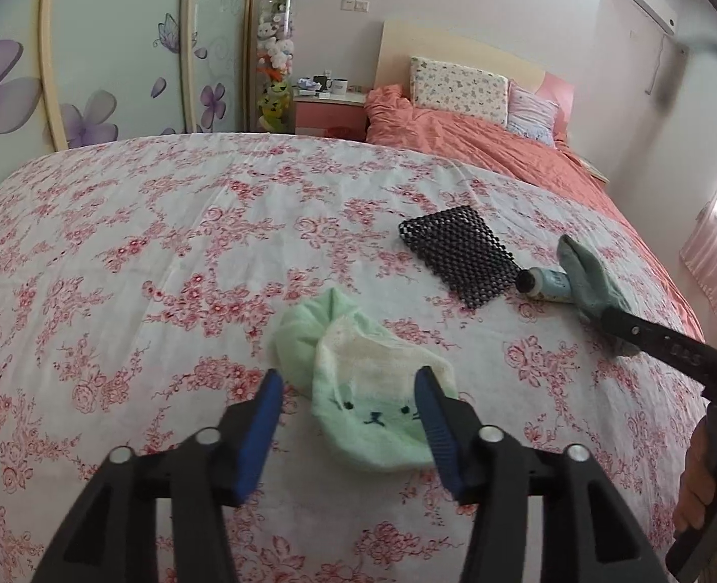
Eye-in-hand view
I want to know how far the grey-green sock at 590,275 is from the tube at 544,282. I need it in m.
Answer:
0.05 meters
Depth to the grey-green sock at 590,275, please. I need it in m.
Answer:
0.19 meters
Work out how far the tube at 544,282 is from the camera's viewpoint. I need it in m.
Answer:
0.19 meters
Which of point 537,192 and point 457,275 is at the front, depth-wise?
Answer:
point 457,275
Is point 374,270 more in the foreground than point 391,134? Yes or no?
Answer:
yes
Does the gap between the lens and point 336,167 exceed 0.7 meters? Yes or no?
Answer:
no
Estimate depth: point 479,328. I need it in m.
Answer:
0.18 meters
